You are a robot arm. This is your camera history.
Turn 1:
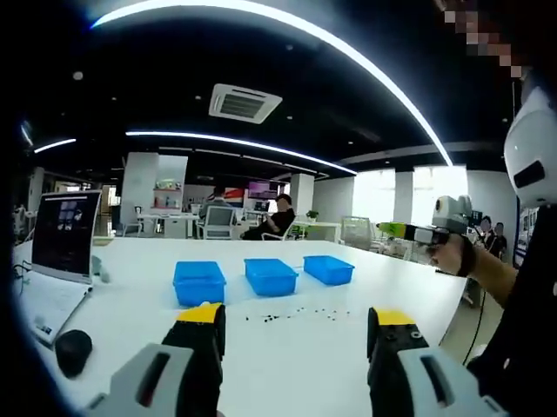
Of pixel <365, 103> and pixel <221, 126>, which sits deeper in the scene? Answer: Pixel <221, 126>.
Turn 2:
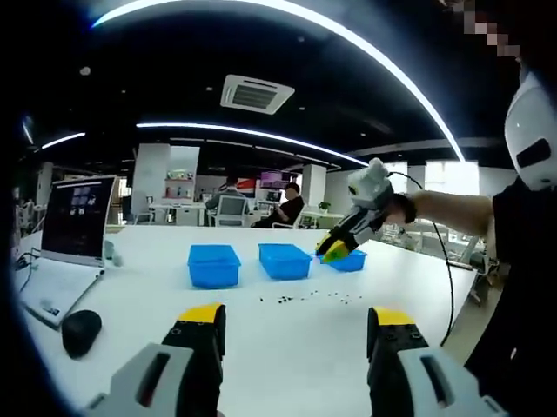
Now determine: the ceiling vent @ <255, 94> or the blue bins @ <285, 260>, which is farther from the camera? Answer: The ceiling vent.
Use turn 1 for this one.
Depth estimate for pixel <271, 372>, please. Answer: ~0.19 meters.
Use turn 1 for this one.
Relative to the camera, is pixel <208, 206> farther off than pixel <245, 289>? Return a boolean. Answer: True
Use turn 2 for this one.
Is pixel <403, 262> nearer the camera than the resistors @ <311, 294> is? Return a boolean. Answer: False
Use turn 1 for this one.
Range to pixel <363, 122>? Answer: ~2.55 meters.
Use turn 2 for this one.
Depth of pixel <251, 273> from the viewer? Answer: ~0.47 meters.
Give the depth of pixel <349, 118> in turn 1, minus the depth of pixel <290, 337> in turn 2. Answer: 2.29 meters.
